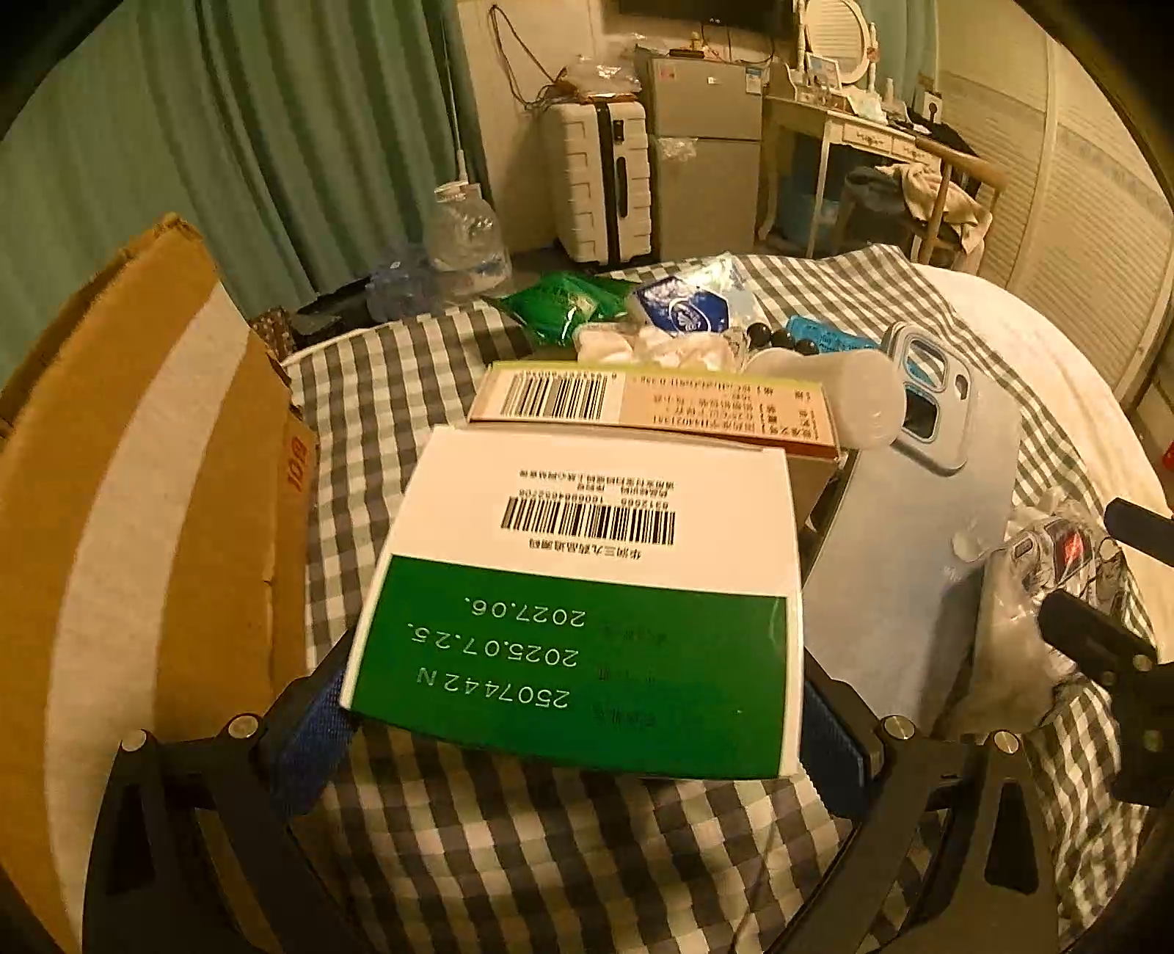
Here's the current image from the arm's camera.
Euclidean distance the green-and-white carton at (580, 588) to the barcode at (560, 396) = 2.3 inches
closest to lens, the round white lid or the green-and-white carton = the green-and-white carton
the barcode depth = 4.8 inches
